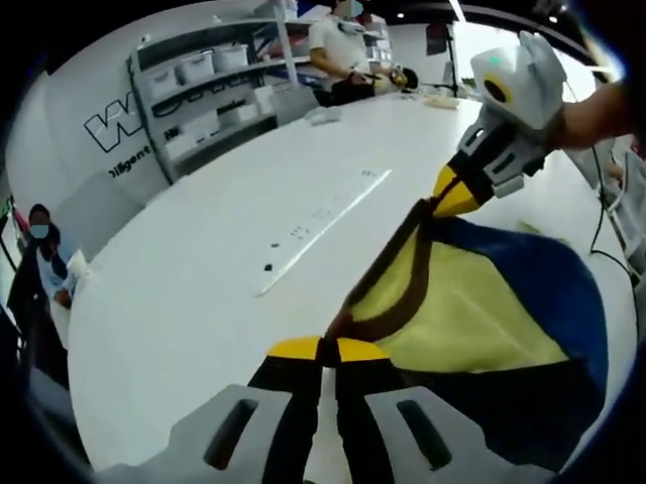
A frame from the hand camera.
How far away does the spot at <288, 197> sit from the point where this was shot?
32.7 centimetres
How far away does the spot at <476, 356> sit from the point where this was shot?
10.0 centimetres
Please estimate how far the spot at <423, 349> lies from the spot at <476, 362>.
4.2 centimetres
